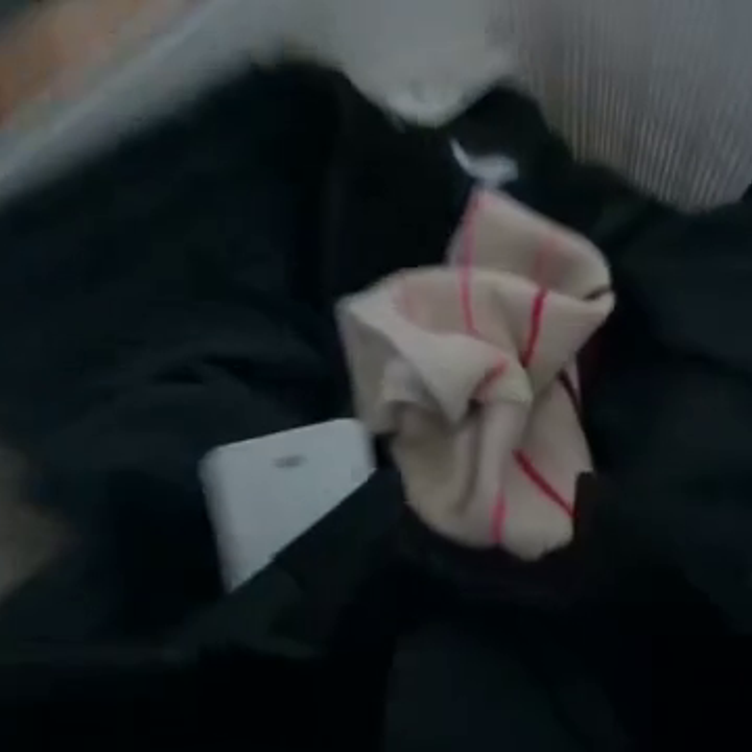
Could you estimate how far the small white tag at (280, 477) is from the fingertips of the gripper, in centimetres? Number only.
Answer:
4.2
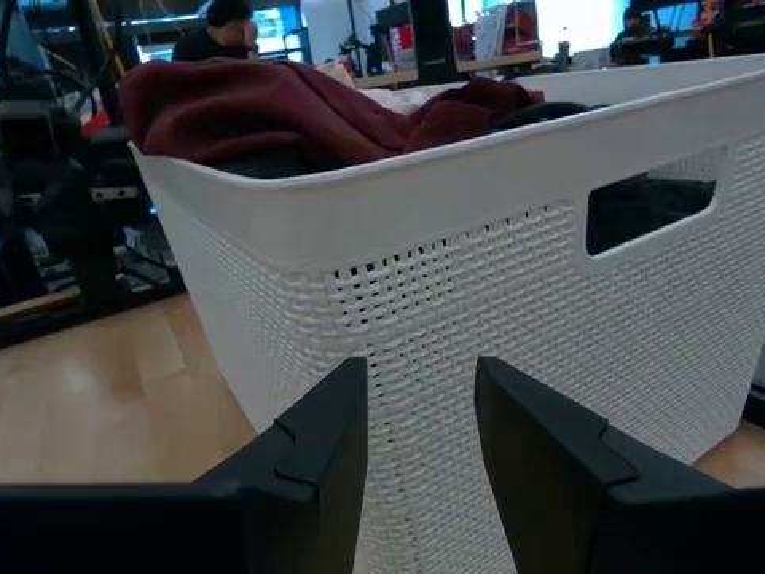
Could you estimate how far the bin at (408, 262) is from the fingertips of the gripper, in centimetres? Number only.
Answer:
5.2
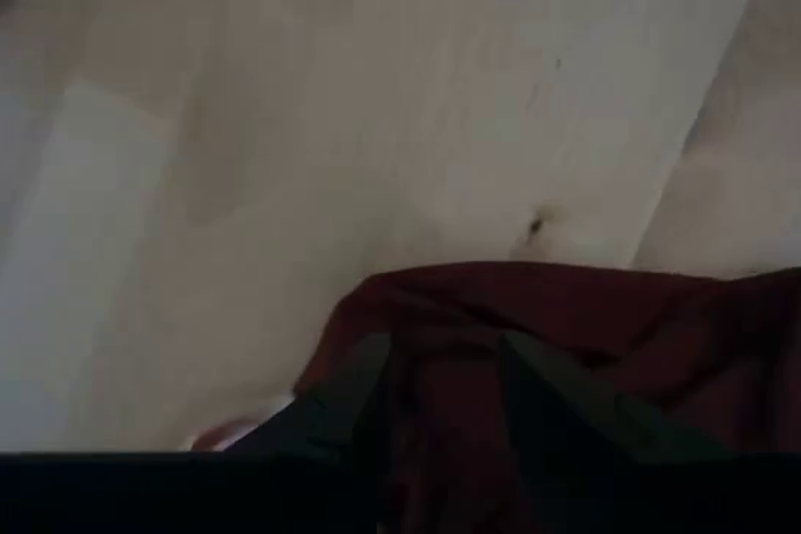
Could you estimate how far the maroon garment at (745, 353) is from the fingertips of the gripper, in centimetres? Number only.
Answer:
13.0
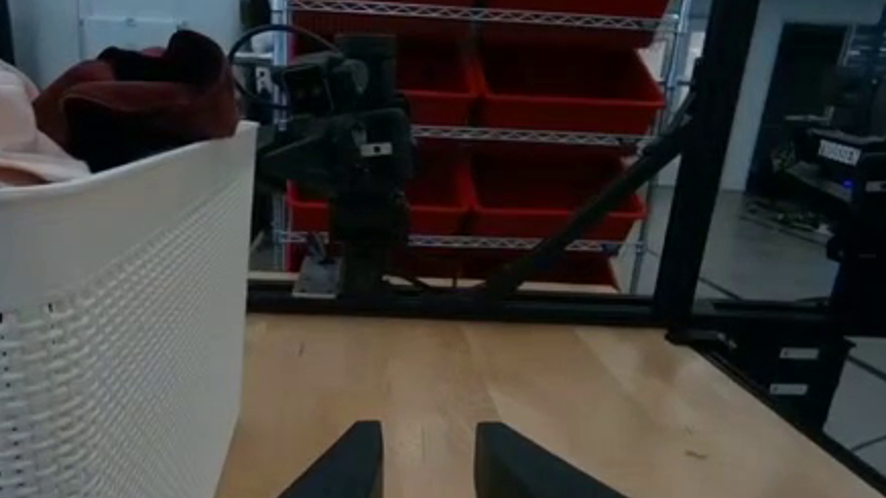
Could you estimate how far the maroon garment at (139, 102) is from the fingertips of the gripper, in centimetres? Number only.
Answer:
21.5
